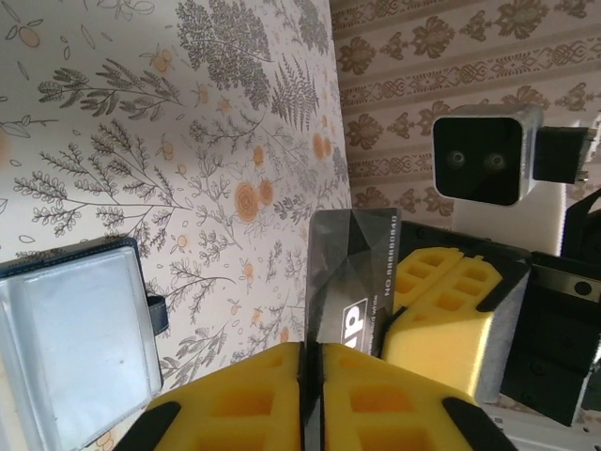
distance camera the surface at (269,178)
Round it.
approx. 40 cm
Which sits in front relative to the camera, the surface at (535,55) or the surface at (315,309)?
the surface at (315,309)
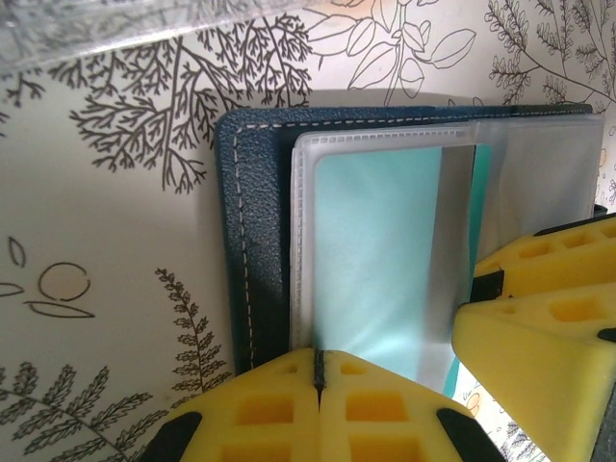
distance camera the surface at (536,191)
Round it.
approx. 13 cm
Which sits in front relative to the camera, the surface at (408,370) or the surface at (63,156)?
the surface at (63,156)
